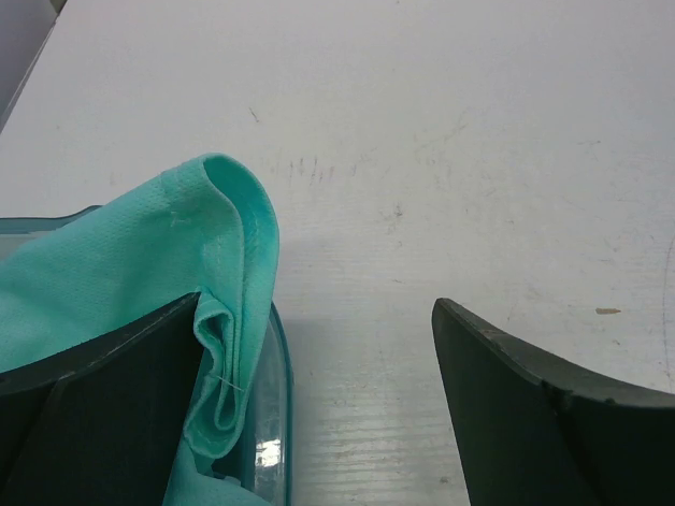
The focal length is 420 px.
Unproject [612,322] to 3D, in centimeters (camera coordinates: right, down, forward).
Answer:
(14.3, 3.6, 21.9)

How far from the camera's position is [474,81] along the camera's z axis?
32.2cm

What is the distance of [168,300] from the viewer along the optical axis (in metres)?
0.149

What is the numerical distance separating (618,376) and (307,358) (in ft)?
0.501

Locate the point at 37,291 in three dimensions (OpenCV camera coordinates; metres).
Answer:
(-0.112, 0.014, 0.154)

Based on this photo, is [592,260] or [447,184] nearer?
[592,260]

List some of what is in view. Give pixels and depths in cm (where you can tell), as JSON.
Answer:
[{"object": "blue tub", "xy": [278, 392]}, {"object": "teal t-shirt", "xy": [152, 253], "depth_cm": 13.9}]

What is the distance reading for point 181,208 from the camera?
5.01 inches

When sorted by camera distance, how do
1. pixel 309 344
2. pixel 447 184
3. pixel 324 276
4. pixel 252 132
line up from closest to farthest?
pixel 309 344, pixel 324 276, pixel 447 184, pixel 252 132

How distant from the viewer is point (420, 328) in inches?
8.73

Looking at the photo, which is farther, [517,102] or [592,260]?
[517,102]

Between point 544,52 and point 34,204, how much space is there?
0.394 meters

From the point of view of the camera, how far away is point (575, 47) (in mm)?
338

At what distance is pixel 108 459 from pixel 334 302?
0.155 meters

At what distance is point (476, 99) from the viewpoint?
311 mm

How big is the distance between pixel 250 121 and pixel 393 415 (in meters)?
0.224

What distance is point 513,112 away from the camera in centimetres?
30.2

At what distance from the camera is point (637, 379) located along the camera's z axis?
0.666ft
